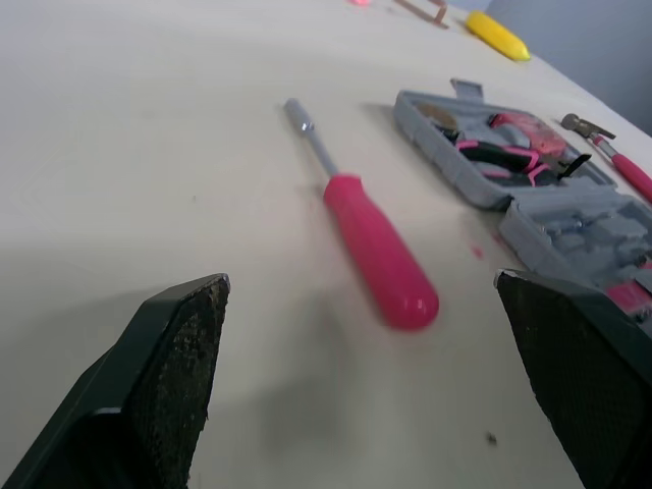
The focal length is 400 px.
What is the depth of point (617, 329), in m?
0.07
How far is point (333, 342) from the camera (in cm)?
14.3
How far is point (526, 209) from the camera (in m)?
0.24
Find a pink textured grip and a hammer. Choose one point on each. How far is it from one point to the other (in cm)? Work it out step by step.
Pink textured grip: at (401, 289), depth ≈ 15.2 cm
Hammer: at (587, 129), depth ≈ 50.2 cm
Difference in the image plane ≈ 34.2 cm
Depth difference = 50.2 - 15.2 = 35.0 cm
Total distance = √(difference in the image plane² + depth difference²) = √(34.2² + 35.0²) = 48.9 cm
